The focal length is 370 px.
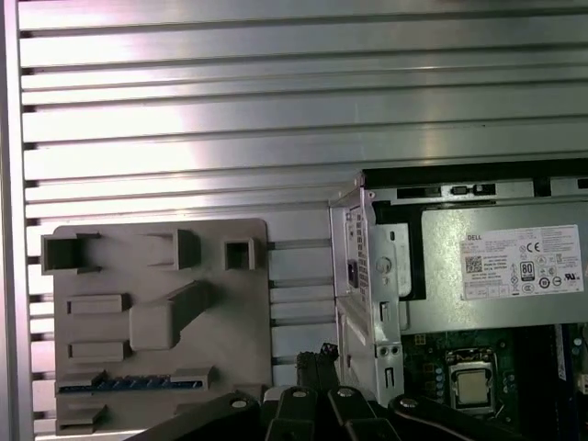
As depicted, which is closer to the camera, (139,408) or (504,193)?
(504,193)

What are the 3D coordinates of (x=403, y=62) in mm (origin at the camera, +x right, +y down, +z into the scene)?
(120, -176, 390)

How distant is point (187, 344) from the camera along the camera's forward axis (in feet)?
1.209

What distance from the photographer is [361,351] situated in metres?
0.247

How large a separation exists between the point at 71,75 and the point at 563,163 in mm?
449

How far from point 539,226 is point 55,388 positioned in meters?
0.426

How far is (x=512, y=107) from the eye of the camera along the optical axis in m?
0.391

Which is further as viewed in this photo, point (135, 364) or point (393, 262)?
point (135, 364)

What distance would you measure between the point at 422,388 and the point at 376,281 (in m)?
0.213

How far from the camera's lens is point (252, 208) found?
1.252 ft

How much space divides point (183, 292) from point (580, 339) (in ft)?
1.281

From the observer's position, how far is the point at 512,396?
0.364 m

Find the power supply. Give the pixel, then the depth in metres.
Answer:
(495,277), 0.226 metres

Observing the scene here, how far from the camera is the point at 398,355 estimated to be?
0.688 feet

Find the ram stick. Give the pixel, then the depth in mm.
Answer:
(135,380), 356 mm

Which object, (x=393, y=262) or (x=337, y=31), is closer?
(x=393, y=262)

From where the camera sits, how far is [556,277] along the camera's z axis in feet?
0.743

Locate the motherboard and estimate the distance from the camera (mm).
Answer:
(431,371), 358 mm

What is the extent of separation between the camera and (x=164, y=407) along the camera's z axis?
1.202ft

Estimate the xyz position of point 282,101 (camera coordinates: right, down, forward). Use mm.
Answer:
(-11, -132, 386)
